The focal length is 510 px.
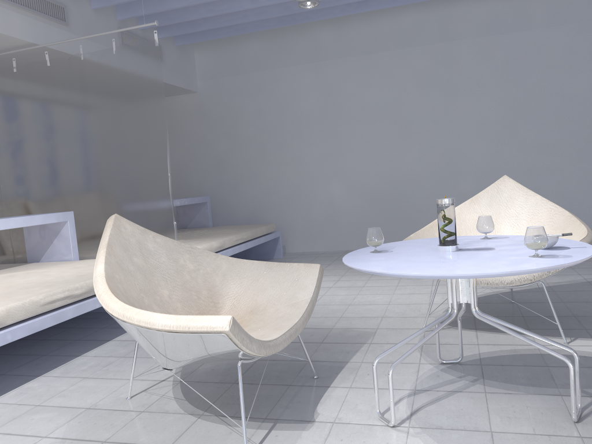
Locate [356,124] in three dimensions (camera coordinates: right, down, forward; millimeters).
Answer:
(671, -1081, 5691)

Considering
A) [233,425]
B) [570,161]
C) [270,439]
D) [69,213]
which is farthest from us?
[570,161]

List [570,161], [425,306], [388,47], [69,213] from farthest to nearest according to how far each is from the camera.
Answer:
[388,47]
[570,161]
[69,213]
[425,306]

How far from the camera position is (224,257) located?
2283 millimetres

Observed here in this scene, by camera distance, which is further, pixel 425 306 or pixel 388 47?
pixel 388 47

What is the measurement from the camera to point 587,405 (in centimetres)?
171

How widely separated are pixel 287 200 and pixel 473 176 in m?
2.07

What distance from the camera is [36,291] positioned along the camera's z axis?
2.50 metres

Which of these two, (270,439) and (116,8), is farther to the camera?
(116,8)

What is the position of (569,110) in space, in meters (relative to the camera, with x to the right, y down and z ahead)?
(2.70, -1.11, 5.07)

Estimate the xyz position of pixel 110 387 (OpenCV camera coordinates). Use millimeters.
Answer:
(-814, 723, 2246)

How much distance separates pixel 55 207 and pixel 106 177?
512 millimetres

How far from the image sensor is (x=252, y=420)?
181 cm

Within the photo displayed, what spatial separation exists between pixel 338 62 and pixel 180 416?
15.2 ft

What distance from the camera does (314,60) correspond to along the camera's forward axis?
5.76 meters

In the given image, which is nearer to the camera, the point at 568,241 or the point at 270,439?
the point at 270,439

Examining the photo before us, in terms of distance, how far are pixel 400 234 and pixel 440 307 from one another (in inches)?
104

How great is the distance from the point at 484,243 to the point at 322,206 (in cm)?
400

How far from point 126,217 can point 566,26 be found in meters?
4.49

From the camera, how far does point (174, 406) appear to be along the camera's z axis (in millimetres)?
1988

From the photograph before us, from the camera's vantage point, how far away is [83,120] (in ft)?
12.1

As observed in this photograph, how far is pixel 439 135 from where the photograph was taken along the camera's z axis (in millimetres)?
5446

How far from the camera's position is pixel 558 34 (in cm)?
503
